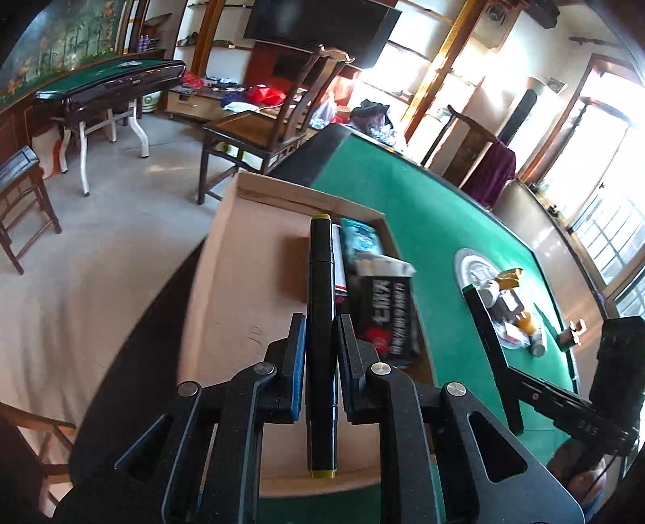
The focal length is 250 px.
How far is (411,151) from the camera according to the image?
2.031 meters

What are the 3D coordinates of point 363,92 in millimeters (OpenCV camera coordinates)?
(403, -1557, 1835)

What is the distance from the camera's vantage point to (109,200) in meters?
1.095

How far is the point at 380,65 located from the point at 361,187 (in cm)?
200.1

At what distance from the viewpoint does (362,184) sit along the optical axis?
1.568 feet

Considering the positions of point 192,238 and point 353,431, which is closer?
point 353,431

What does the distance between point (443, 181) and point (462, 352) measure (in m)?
0.599

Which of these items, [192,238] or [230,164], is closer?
[192,238]

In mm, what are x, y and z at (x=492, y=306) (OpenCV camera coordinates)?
(309, 76, 361)

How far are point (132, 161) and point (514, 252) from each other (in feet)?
7.489

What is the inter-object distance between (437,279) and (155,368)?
0.392 metres

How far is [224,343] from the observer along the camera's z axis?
19.3 centimetres

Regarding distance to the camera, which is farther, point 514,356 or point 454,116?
point 454,116

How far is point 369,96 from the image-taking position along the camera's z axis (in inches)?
72.95

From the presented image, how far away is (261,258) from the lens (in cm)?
26.1

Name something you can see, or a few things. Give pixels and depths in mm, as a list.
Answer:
- yellow-capped marker (321,306): 119 mm
- cardboard box (242,306): 220 mm

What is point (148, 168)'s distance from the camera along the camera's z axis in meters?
1.371

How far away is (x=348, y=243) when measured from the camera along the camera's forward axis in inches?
11.85
